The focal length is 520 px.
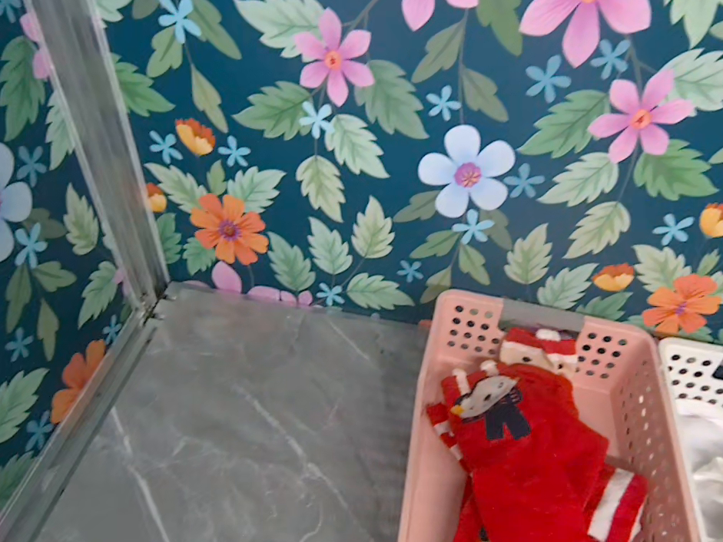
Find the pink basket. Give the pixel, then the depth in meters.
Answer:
(411, 489), 0.377 meters

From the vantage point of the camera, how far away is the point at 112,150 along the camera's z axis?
53.4 centimetres

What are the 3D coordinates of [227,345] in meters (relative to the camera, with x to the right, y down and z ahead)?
(-0.143, 0.078, 0.557)

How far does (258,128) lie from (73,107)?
0.166m

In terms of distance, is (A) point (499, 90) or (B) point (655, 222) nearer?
(A) point (499, 90)

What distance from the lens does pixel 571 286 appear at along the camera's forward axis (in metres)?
0.545

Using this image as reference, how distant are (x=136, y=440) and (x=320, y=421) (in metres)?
0.168

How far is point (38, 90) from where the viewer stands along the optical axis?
463 mm

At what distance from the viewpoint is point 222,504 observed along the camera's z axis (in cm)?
43.3

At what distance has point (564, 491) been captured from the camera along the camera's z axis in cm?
39.1

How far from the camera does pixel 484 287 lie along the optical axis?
0.566 meters

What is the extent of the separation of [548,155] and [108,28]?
39.7 centimetres

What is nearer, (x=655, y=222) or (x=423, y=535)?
(x=423, y=535)

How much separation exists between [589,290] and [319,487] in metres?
0.338

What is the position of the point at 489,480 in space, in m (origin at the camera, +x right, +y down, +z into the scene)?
(0.104, 0.160, 0.403)

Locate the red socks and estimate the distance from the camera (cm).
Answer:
[535, 497], 38.7 cm

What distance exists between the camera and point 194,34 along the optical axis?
46.0 cm

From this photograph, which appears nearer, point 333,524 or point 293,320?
point 333,524

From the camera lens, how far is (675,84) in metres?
0.411
